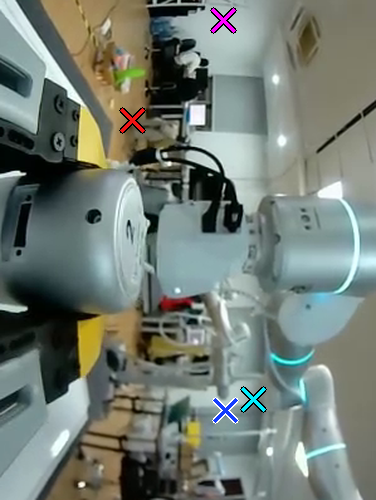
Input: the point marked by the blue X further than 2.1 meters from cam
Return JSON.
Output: {"estimate": true}
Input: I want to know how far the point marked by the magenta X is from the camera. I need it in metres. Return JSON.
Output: {"estimate_m": 3.56}
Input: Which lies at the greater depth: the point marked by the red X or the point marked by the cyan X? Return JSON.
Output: {"estimate": "point marked by the cyan X"}
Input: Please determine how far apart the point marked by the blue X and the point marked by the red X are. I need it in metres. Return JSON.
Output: {"estimate_m": 5.39}
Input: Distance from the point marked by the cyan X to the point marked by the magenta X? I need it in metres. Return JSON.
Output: {"estimate_m": 7.45}
